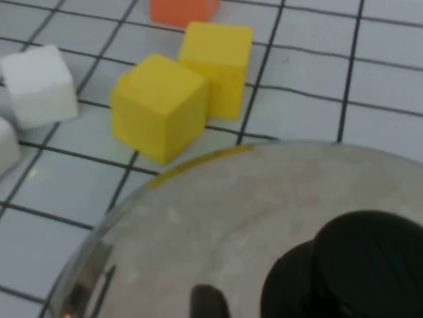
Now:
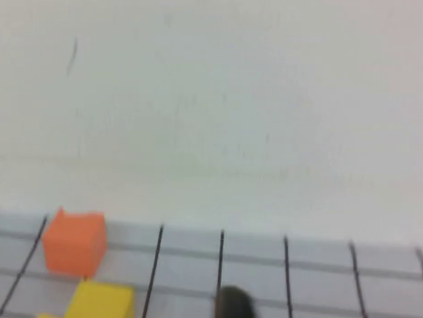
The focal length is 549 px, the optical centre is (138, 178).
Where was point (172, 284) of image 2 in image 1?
[296, 44]
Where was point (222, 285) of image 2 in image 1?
[359, 46]
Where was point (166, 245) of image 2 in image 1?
[292, 3]
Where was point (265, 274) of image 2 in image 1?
[413, 39]
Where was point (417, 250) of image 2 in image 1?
out of view
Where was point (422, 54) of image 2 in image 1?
out of view
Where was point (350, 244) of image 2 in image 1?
out of view
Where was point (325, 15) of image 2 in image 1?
out of view
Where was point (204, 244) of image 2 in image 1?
[339, 5]
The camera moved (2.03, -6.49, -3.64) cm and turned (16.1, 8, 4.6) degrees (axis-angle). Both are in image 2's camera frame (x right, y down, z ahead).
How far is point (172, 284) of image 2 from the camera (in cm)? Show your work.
Same point in image 1: (296, 44)
Lens distortion: small
With the camera's turn undone = (296, 44) rotated by (-16.1, -8, -4.6) degrees = (207, 194)
Disparity in y = 194 - 284 = -90 px
Pixels from centre = 194 - 178 = 16 px
Depth = (focal length × move down - pixels from centre × move ahead) / disparity = (549 × (-6.49) - 16 × (-3.64)) / (-90) = (-3563.01 - (-58.24)) / (-90) = -3504.77 / (-90) = 38.9 cm
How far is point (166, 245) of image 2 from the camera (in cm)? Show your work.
Same point in image 1: (292, 3)
Lens distortion: small
With the camera's turn undone = (292, 3) rotated by (-16.1, -8, -4.6) degrees = (199, 158)
Disparity in y = 158 - 245 = -87 px
Pixels from centre = 158 - 178 = -20 px
Depth = (focal length × move down - pixels from centre × move ahead) / disparity = (549 × (-6.49) - (-20) × (-3.64)) / (-87) = (-3563.01 - 72.8) / (-87) = -3635.81 / (-87) = 41.8 cm
